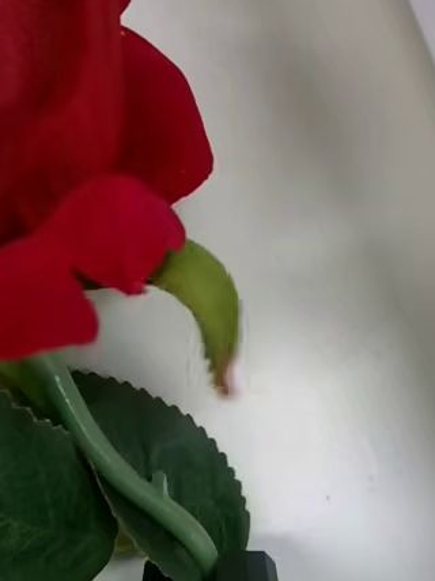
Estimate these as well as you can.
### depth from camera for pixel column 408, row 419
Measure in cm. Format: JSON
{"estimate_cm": 10.5}

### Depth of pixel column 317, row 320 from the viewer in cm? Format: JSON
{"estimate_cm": 10.3}

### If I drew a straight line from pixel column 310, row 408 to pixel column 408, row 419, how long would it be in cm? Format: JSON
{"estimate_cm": 1.9}

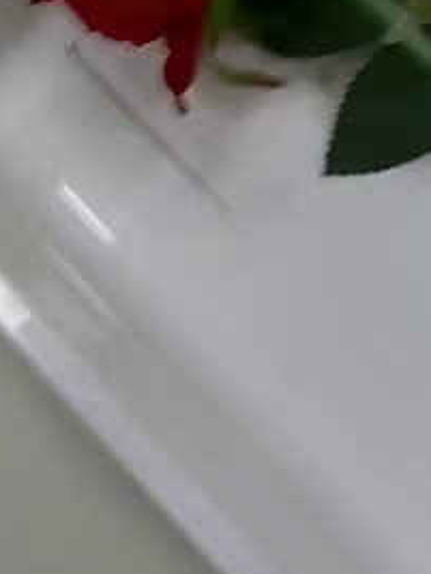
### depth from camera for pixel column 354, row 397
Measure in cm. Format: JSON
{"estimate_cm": 25.2}

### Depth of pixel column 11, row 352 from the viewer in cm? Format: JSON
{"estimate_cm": 29.2}

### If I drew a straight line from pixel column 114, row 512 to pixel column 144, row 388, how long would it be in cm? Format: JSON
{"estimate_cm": 5.1}

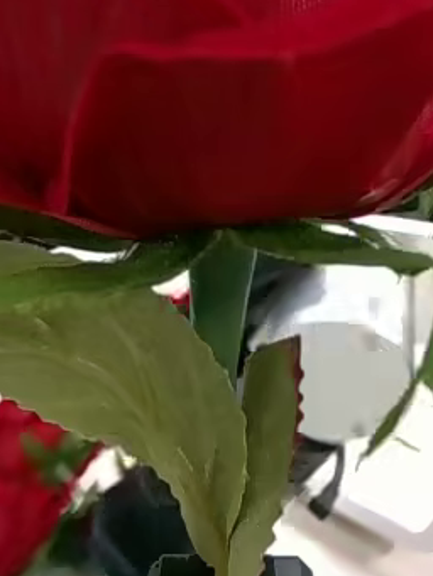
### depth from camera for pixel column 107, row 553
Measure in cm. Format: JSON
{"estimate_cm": 37.2}

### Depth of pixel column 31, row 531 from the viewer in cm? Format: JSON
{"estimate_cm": 41.2}

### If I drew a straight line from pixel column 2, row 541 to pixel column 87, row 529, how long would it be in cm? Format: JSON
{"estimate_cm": 10.3}

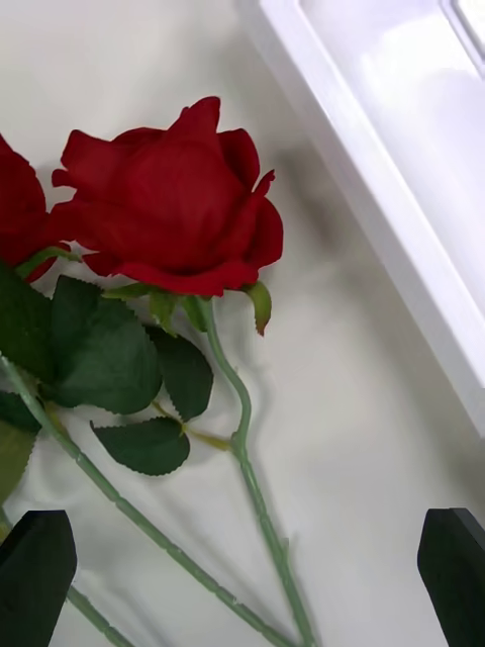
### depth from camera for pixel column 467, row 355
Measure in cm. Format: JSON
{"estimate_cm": 14.0}

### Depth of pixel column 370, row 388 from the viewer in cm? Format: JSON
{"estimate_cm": 18.7}

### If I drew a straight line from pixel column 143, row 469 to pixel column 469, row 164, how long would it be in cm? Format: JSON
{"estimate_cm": 19.6}

